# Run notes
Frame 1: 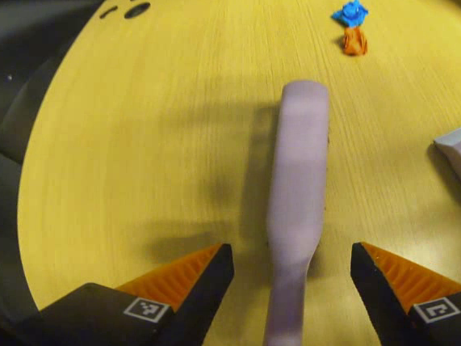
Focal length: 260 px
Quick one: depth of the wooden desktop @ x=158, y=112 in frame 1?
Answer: around 0.267 m
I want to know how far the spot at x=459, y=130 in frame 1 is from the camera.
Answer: around 0.173 m
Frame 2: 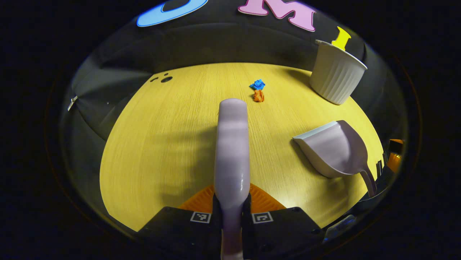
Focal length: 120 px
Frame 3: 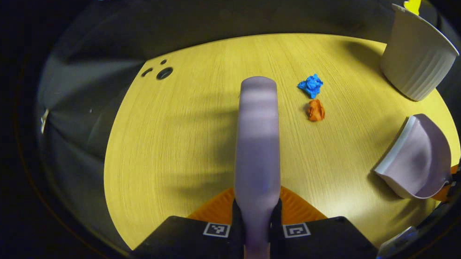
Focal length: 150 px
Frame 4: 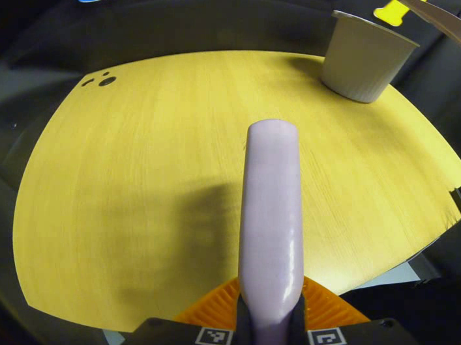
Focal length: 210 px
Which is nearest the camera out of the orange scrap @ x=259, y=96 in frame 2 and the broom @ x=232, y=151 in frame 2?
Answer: the broom
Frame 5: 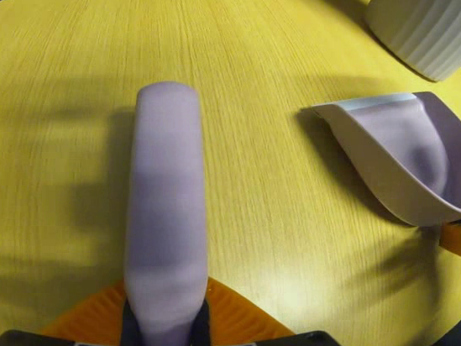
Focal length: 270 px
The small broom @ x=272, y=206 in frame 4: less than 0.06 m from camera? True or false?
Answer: false
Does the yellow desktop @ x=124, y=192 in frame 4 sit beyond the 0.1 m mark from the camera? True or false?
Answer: true
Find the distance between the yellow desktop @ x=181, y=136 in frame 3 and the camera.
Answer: around 0.257 m
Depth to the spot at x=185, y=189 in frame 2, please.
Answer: around 0.165 m
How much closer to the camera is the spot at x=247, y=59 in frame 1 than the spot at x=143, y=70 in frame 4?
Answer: 0.225 m
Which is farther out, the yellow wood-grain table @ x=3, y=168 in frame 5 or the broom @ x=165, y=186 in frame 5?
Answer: the yellow wood-grain table
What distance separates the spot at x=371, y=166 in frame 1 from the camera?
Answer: around 0.197 m
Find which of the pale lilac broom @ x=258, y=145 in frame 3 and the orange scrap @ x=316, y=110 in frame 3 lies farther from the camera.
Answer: the orange scrap
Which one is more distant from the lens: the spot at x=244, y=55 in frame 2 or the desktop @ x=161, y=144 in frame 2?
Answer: the spot at x=244, y=55 in frame 2
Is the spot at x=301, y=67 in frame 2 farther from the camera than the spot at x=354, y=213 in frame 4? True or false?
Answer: true
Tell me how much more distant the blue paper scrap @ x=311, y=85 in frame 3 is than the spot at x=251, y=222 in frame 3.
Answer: around 0.129 m
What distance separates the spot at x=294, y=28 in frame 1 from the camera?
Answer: around 0.259 m
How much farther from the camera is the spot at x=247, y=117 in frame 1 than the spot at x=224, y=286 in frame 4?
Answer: 0.123 m
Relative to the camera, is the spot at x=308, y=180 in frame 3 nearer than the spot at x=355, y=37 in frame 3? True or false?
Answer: true
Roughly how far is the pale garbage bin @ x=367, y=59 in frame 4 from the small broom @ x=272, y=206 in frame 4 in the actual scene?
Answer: around 0.459 m
